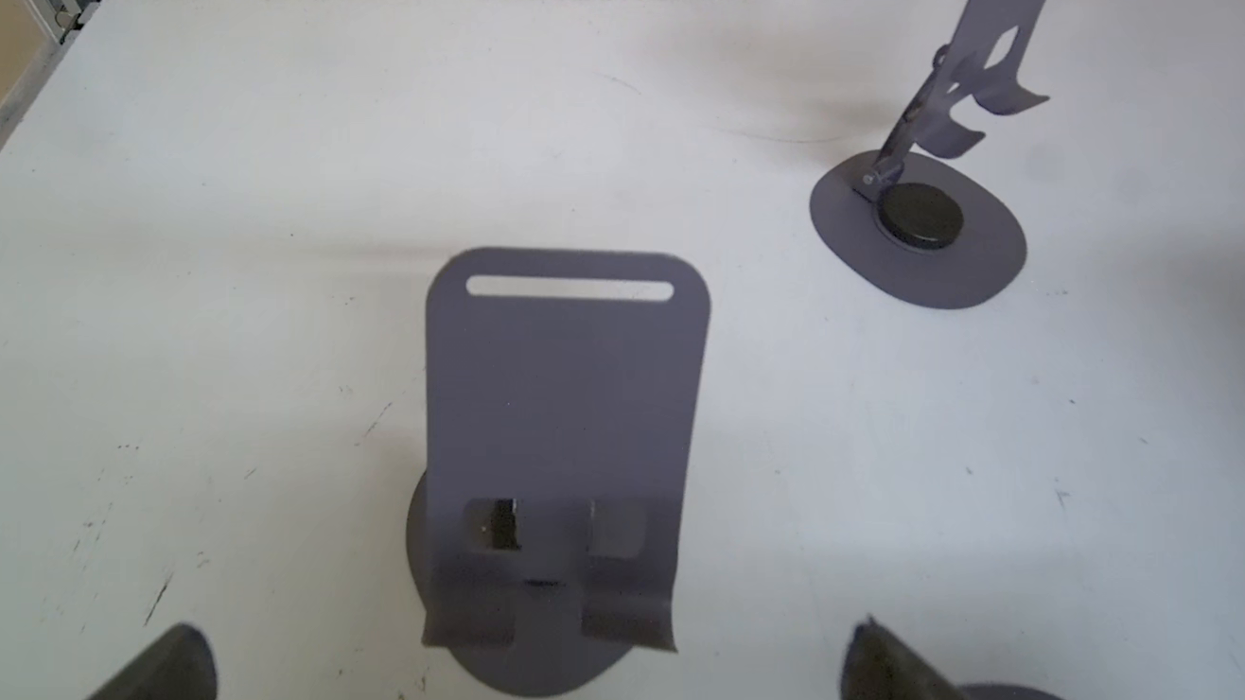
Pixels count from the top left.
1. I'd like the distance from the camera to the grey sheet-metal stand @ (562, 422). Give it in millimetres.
roughly 133 millimetres
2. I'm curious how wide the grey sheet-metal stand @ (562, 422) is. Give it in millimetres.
roughly 56 millimetres
